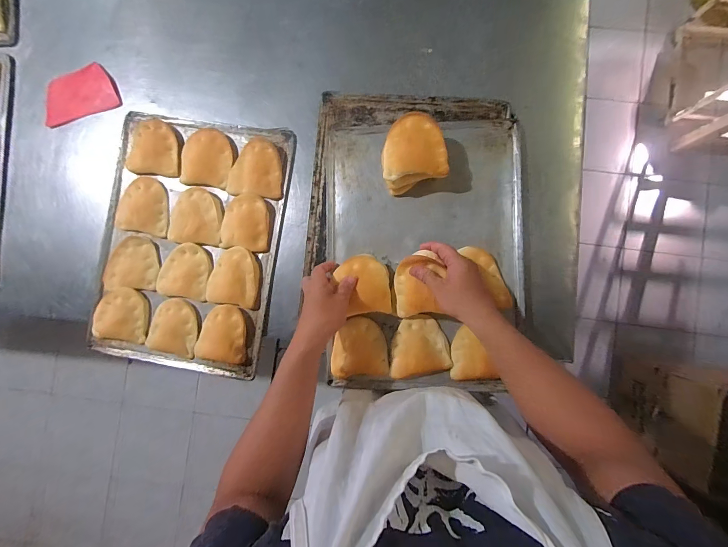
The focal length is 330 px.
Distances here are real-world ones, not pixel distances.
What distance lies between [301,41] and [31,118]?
1.814 ft

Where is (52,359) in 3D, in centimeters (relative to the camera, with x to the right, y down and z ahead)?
(-126.1, 34.8, 132.3)

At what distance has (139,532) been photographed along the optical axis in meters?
1.36

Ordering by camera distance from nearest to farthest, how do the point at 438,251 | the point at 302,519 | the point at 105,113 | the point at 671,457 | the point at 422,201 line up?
the point at 302,519, the point at 438,251, the point at 422,201, the point at 105,113, the point at 671,457

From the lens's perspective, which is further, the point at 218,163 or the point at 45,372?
the point at 45,372

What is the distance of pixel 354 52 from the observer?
0.60 meters

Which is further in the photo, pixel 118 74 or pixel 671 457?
pixel 671 457

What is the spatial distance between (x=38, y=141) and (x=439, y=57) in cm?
77.4

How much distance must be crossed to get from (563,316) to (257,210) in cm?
55.4

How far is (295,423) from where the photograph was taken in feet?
1.41

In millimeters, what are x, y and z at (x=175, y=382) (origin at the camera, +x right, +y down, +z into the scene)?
(-783, 452, 1355)

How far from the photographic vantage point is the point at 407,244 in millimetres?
566

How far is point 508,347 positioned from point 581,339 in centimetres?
119.6

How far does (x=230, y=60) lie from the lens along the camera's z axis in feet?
2.02

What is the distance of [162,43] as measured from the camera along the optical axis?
2.042 ft

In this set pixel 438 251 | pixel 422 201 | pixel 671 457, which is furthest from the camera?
pixel 671 457

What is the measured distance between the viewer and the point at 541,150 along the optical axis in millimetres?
556

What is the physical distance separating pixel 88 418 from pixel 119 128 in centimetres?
146.8

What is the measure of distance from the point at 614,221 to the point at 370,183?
127.2cm

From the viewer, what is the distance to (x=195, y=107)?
62.1 cm

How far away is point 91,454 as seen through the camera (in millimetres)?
1501

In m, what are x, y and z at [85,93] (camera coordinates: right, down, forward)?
(-0.537, -0.347, 0.630)

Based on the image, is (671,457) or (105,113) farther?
(671,457)
